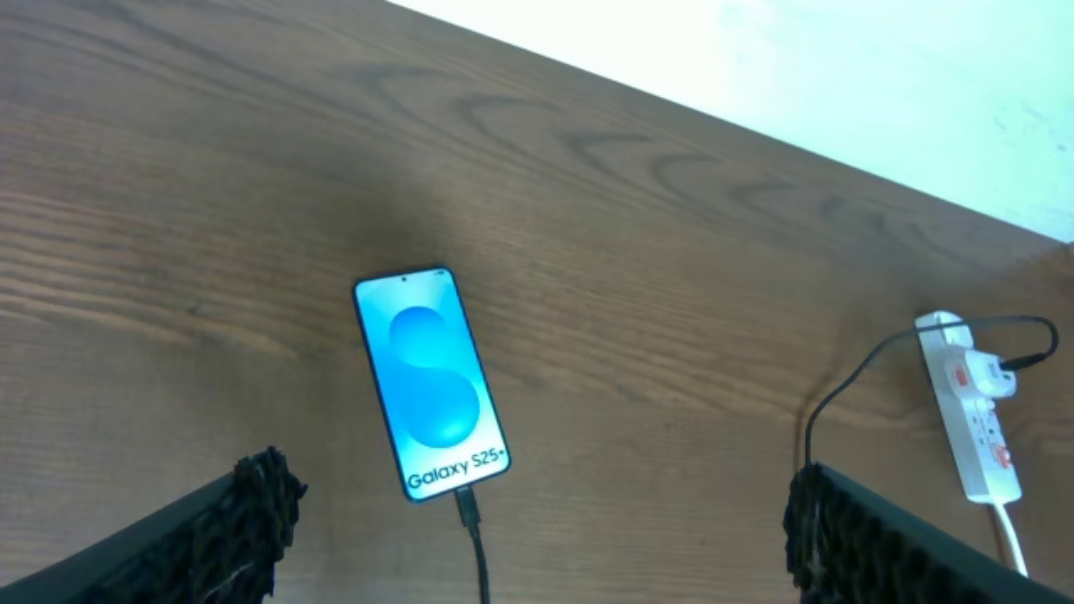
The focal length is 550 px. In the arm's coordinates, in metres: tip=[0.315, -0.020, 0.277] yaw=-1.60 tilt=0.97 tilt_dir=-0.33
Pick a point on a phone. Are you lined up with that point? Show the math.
Phone: at (432, 385)
Where the gripper would land if lowered vertically: (357, 543)
Error right in the picture: about 0.034 m
Error up in the picture: about 0.101 m
Picture right, in the arm's axes = (cos(yaw), sin(yaw)) = (cos(-1.60), sin(-1.60)) = (-0.029, -1.000)
Picture up, in the arm's axes = (-sin(yaw), cos(yaw)) = (1.000, -0.029)
Move = error right * picture right + error up * picture up = 0.034 * (-0.029, -1.000) + 0.101 * (1.000, -0.029) = (0.100, -0.037) m
Target = tip + move = (0.315, -0.020) + (0.100, -0.037) = (0.415, -0.057) m
Length of the move = sqrt(0.100^2 + (-0.037)^2) = 0.107 m
Lined up (within 0.02 m)? 0.107 >= 0.02, so no
